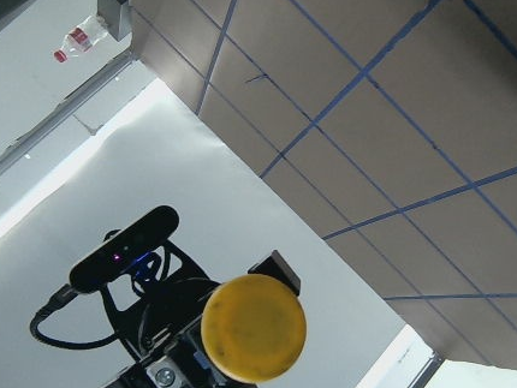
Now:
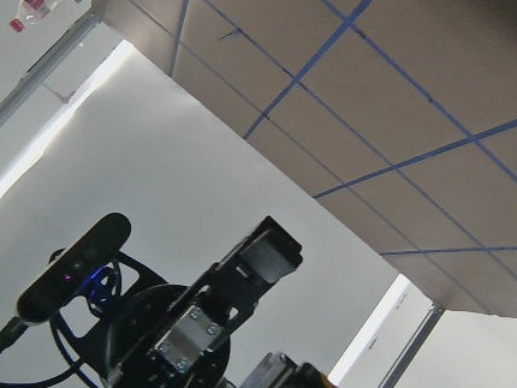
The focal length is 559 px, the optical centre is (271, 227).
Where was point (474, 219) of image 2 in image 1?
[473, 264]
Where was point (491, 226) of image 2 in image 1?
[488, 272]
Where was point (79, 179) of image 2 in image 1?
[99, 207]
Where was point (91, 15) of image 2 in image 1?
[130, 52]
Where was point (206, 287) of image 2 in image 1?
moved
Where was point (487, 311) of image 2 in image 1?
[485, 361]
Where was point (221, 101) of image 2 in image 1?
[243, 139]
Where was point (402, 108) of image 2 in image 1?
[409, 154]
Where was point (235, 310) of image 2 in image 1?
moved
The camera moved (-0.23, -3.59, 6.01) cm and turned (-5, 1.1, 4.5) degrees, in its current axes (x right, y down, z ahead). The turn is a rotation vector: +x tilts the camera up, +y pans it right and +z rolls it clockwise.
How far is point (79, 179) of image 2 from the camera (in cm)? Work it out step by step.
Same point in image 1: (99, 207)
Lens distortion: small
With the camera's turn undone = (99, 207) rotated by (5, -1.1, -4.5) degrees = (83, 172)
Shift in y = 172 - 179 = -7 px, too small to triangulate
Depth by eye ≈ 257.5 cm
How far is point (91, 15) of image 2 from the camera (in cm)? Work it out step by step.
Same point in image 1: (130, 52)
Lens distortion: small
With the camera's turn undone = (130, 52) rotated by (5, -1.1, -4.5) degrees = (98, 8)
Shift in x = 98 - 91 = 7 px, too small to triangulate
Depth by eye ≈ 136.2 cm
